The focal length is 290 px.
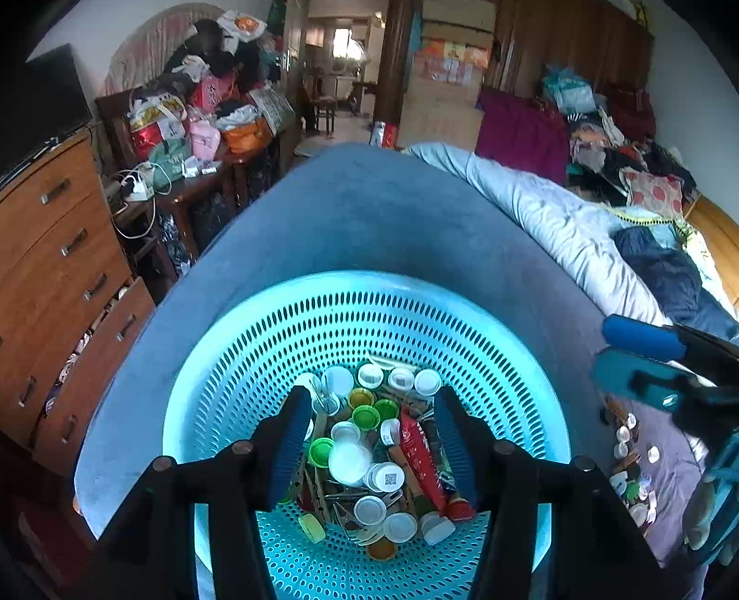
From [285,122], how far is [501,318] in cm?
178.9

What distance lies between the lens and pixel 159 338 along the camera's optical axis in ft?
1.132

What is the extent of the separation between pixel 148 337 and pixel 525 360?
0.510 metres

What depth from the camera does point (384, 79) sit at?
4.778 ft

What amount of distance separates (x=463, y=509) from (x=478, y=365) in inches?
6.50

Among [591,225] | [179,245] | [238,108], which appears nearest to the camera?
[591,225]

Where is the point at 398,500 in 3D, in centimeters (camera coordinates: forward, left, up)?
(22.7, -2.8, -19.3)

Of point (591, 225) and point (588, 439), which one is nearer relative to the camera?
point (588, 439)

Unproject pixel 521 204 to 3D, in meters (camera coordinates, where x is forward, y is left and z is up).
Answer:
(0.738, -0.450, 0.289)

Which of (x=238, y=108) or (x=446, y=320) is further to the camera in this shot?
(x=238, y=108)

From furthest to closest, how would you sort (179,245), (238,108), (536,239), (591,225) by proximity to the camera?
1. (238,108)
2. (179,245)
3. (591,225)
4. (536,239)

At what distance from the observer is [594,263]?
55.8cm

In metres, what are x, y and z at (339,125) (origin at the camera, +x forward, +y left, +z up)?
(3.591, 0.441, 2.538)

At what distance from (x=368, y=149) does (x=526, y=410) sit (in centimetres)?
110.5

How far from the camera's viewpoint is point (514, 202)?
0.757m

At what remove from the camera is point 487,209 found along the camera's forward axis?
803 mm

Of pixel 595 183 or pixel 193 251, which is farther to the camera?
pixel 595 183

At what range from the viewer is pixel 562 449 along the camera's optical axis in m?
0.191

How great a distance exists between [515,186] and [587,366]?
0.610 meters

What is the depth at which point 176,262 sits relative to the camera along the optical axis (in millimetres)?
1088

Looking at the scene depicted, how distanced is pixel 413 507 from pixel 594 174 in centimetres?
189.3

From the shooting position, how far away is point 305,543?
18.9 centimetres

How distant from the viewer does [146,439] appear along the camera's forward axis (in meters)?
0.243
